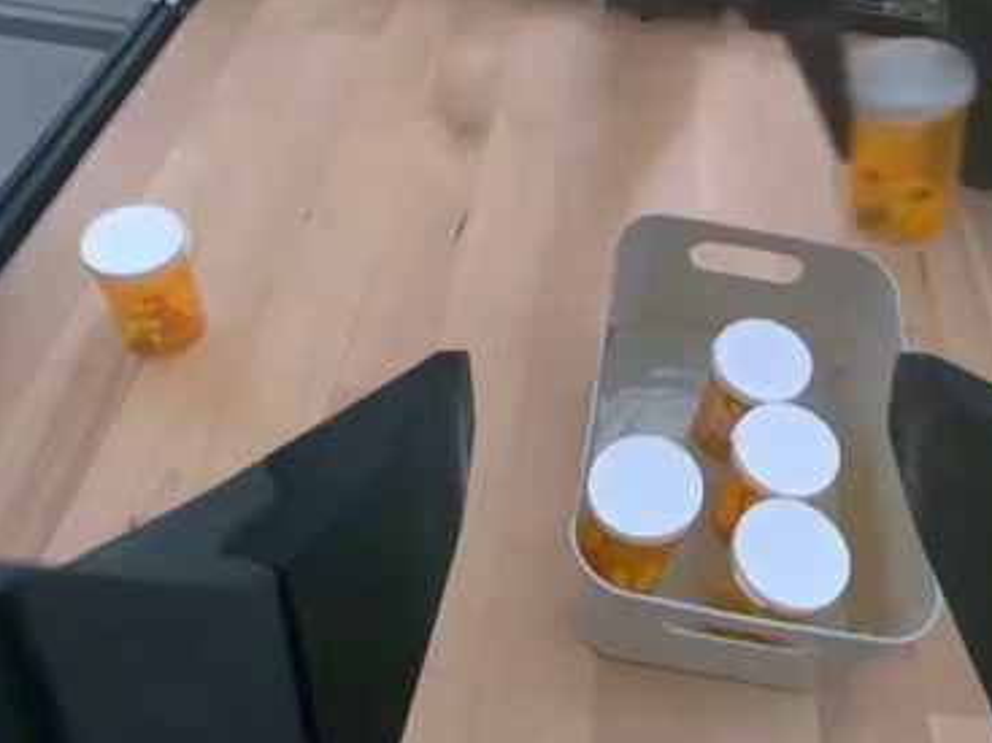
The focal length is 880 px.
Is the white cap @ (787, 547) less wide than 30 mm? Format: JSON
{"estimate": false}
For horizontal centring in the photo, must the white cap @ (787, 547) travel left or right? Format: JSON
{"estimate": "left"}
